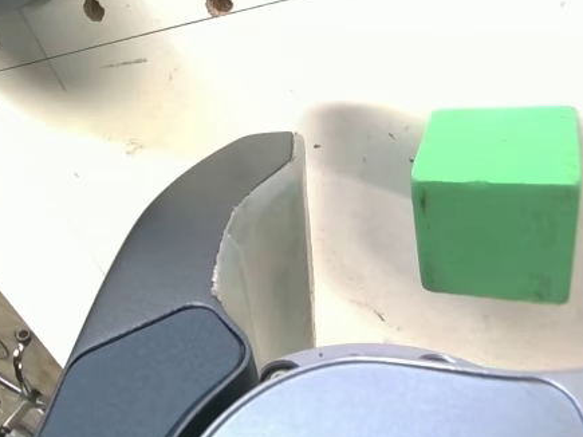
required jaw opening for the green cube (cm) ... 3.9
